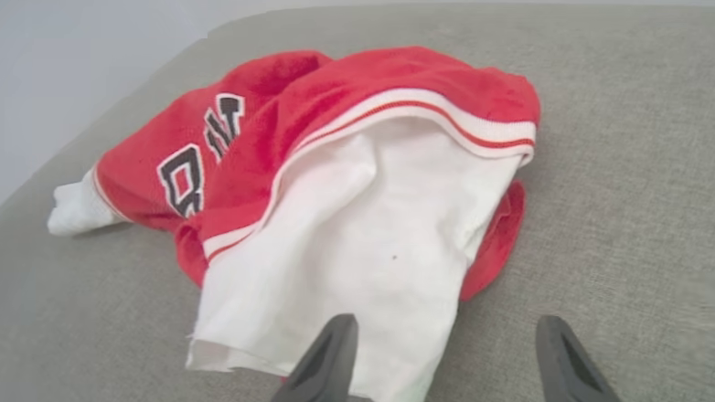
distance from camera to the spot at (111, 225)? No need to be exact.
The z-distance from the camera to the spot at (111, 225) is 36 centimetres.

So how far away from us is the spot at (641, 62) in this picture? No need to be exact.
The range from the camera to the spot at (641, 62) is 26 centimetres.

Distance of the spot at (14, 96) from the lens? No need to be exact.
The depth at the spot at (14, 96) is 85 centimetres.

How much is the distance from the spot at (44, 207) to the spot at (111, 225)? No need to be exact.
The actual distance between the spot at (44, 207) and the spot at (111, 225) is close to 12 centimetres.

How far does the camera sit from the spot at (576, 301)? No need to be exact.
The distance from the camera to the spot at (576, 301) comes out to 17 centimetres.

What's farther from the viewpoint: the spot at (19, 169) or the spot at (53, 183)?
Comparing the spot at (53, 183) and the spot at (19, 169), the more distant object is the spot at (19, 169).

